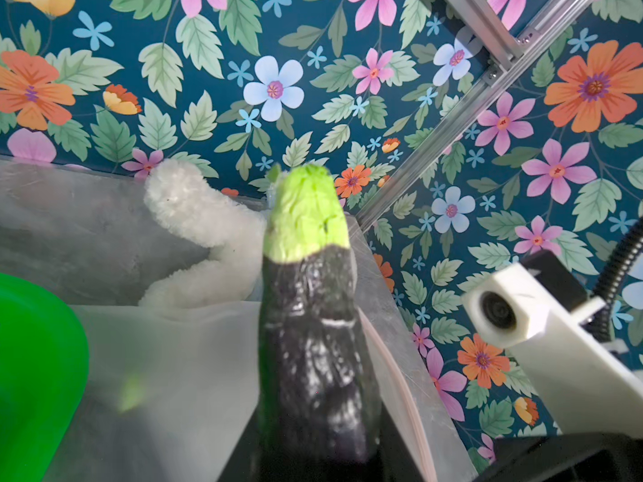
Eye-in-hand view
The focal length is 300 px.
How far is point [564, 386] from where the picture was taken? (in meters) 0.13 m, roughly.
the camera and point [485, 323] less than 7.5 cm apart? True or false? false
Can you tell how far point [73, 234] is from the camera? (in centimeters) Point [73, 234] sits about 34 cm away.
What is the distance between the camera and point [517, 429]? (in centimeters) 50 cm from the camera.
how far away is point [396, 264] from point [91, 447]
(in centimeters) ~59 cm
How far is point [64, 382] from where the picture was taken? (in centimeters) About 19 cm.
